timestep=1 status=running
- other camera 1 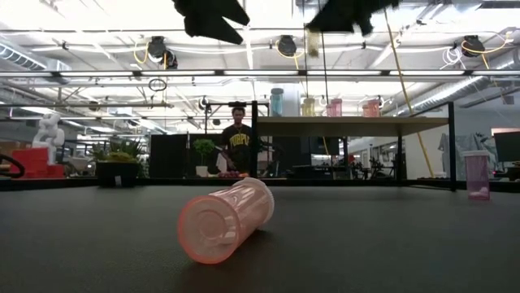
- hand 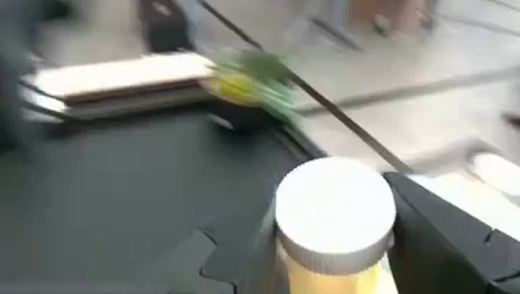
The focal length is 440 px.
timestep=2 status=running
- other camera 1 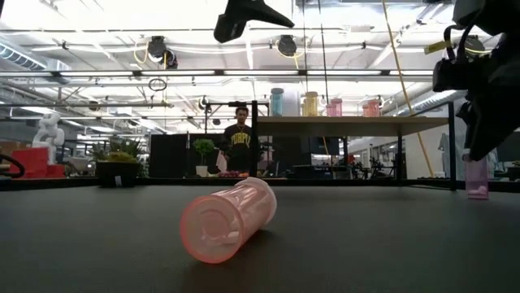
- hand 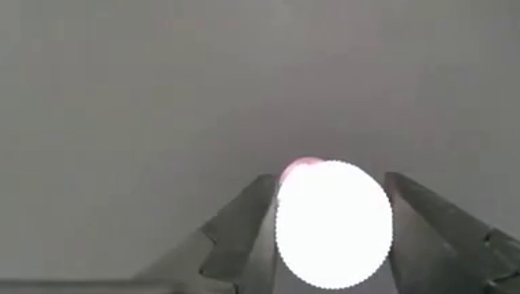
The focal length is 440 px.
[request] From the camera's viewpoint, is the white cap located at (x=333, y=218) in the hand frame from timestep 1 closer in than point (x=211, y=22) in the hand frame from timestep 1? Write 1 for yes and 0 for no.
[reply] 1
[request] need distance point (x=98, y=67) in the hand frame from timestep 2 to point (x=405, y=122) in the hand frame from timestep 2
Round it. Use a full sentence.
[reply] Point (x=98, y=67) in the hand frame from timestep 2 and point (x=405, y=122) in the hand frame from timestep 2 are 4in apart.
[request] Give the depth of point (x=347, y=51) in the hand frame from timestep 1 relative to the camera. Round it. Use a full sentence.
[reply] The range from the camera to point (x=347, y=51) in the hand frame from timestep 1 is 124in.
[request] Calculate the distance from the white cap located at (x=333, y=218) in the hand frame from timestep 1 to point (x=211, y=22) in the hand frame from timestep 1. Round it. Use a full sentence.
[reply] A straight line from the white cap located at (x=333, y=218) in the hand frame from timestep 1 to point (x=211, y=22) in the hand frame from timestep 1 would be 134in long.
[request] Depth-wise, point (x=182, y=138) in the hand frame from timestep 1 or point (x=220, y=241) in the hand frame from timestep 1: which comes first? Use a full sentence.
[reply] Comparing how far point (x=182, y=138) in the hand frame from timestep 1 and point (x=220, y=241) in the hand frame from timestep 1 are from the camera, the nearer is point (x=220, y=241) in the hand frame from timestep 1.
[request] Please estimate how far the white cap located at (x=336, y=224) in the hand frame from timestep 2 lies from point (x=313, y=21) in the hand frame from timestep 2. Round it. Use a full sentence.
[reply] Measured point to point, the white cap located at (x=336, y=224) in the hand frame from timestep 2 and point (x=313, y=21) in the hand frame from timestep 2 are 3in apart.
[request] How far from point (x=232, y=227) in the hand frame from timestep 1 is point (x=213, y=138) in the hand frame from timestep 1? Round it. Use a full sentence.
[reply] Point (x=232, y=227) in the hand frame from timestep 1 lies at a distance from point (x=213, y=138) in the hand frame from timestep 1 of about 22in.
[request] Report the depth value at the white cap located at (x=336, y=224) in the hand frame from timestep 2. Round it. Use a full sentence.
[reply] The distance between the lens and the white cap located at (x=336, y=224) in the hand frame from timestep 2 is 4in.
